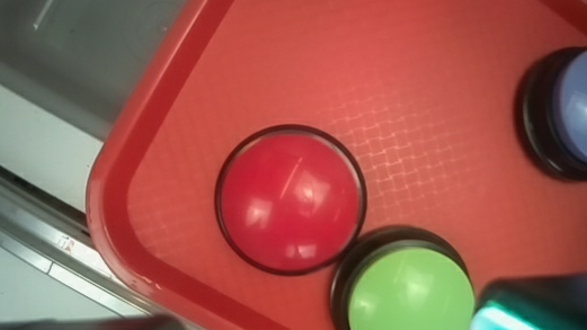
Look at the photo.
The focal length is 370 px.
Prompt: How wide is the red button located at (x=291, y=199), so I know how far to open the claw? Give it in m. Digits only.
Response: 0.077

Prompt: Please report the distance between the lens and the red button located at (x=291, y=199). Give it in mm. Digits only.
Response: 187

